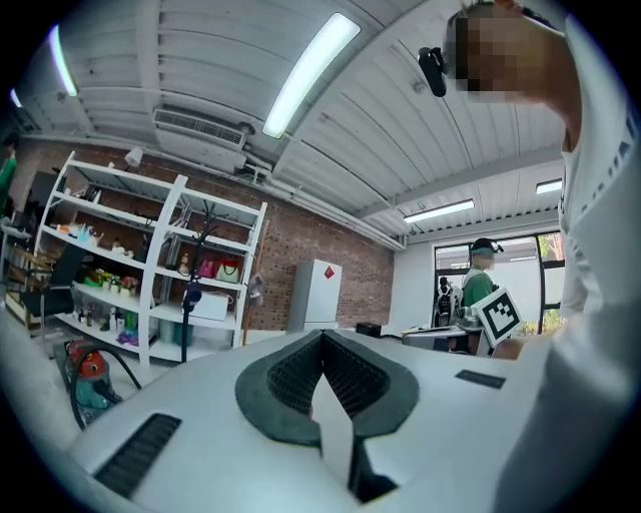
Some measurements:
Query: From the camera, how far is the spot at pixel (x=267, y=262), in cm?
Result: 234.2 cm
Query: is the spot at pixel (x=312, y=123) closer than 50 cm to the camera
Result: No
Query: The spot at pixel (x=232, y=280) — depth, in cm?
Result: 146.6 cm
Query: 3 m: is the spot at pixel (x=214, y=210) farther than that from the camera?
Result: No
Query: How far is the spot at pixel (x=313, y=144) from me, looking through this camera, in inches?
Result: 69.4 in
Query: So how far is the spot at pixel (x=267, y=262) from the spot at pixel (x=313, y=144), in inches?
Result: 73.2 in
